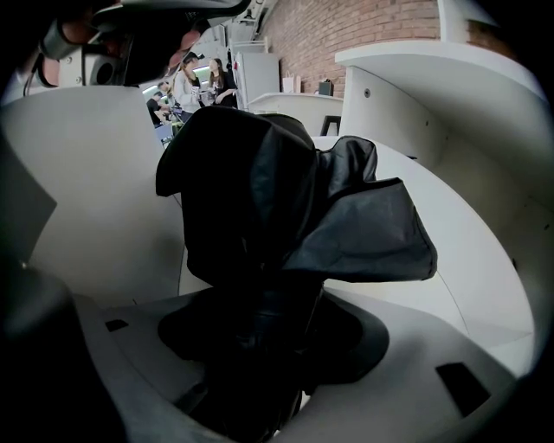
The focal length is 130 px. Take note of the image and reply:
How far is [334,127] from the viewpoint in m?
0.602

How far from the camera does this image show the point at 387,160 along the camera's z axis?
0.457 ft

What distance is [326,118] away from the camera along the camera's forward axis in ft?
1.831

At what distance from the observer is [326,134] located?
62.9 cm

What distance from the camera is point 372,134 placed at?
0.175 m

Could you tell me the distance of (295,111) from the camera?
545 millimetres

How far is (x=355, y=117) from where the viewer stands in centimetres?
15.0
